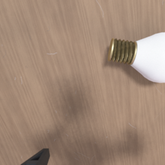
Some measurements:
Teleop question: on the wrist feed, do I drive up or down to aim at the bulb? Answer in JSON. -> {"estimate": "up"}
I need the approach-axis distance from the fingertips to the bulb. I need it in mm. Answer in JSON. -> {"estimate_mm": 59}
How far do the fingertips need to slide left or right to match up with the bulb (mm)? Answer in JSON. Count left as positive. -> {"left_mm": -41}
